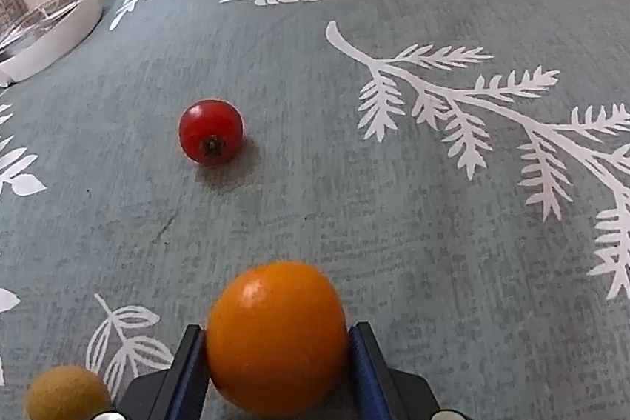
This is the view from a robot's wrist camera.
(1) With respect to the red tomato at (209,124), what is the relative position of the smooth orange at (275,338) along the camera's left/right, up/down and forward/back axes? Give it in cm.
Solution: right: 2.9 centimeters; down: 6.7 centimeters; back: 8.8 centimeters
(2) The red tomato at (209,124) is the target. Which way does the small yellow-brown fruit at (66,395) have to move in the image to reach it, right or left?
Solution: right
(3) Does the smooth orange at (275,338) exceed the width that fits between gripper fingers opened to 1 centimeter? True or false?
Solution: true
(4) Does moving the small yellow-brown fruit at (66,395) to where the red tomato at (209,124) is mean moving it farther from the camera or closer to the camera?
Solution: farther
(5) Considering the gripper fingers open to 4.6 centimeters, is the red tomato at (209,124) narrow enough to fit between them? True or false?
Solution: true
(6) What vertical direction in the picture is the small yellow-brown fruit at (66,395) from the red tomato at (209,124), up or down?
Solution: down
